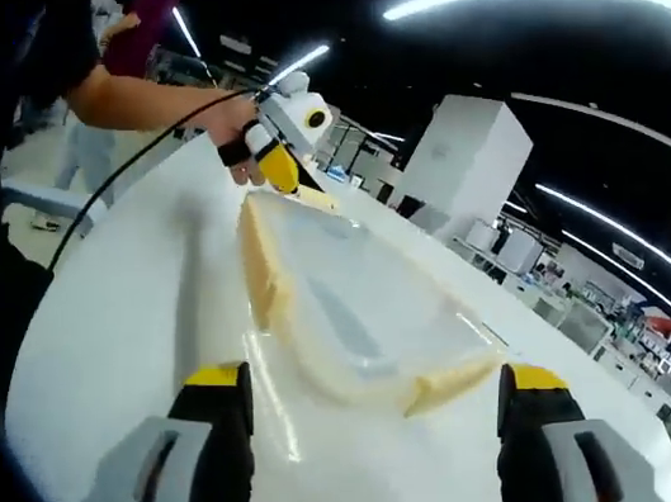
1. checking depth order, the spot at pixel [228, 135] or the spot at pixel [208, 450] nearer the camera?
spot at pixel [208, 450]
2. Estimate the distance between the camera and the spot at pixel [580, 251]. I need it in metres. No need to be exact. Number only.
3.9
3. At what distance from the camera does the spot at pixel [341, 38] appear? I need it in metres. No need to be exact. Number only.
3.1
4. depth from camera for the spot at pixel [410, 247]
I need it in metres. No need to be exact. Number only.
0.8
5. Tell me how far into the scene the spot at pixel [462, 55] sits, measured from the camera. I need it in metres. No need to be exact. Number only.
2.3
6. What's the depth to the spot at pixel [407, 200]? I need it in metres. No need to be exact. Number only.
3.0
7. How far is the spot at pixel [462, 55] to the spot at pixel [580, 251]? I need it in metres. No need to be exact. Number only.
4.7
